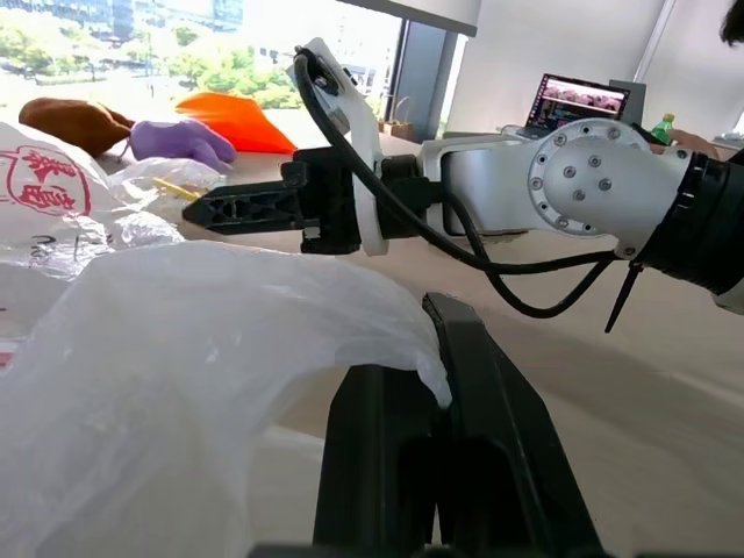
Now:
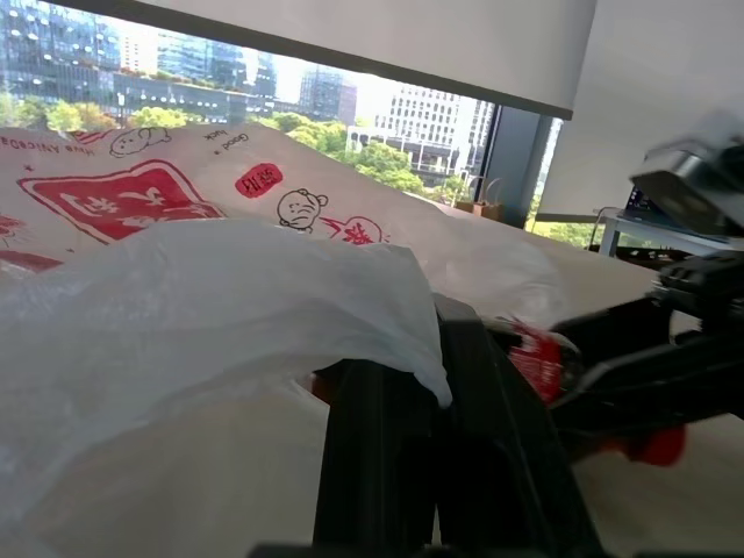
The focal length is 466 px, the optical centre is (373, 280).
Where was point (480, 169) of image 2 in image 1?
[390, 87]
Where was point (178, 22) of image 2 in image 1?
out of view
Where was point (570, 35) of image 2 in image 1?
out of view
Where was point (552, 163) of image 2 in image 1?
[458, 81]
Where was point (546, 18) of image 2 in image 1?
out of view
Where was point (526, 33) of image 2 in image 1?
out of view
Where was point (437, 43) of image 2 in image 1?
out of view
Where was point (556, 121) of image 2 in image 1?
[461, 37]
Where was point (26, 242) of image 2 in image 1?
out of view
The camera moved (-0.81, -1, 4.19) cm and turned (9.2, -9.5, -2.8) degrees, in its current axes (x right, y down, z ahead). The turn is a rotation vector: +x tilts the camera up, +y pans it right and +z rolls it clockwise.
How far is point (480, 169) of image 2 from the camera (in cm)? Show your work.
Match in image 1: (390, 87)
Lens distortion: small
With the camera's turn undone = (390, 87) rotated by (-9.2, 9.5, 2.8) degrees = (473, 170)
Parallax in x = 473 − 480 = -7 px, too small to triangulate
Depth ≈ 109.0 cm
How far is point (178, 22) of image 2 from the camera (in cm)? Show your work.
Match in image 1: out of view, so can't triangulate
Depth ≈ 59.1 cm
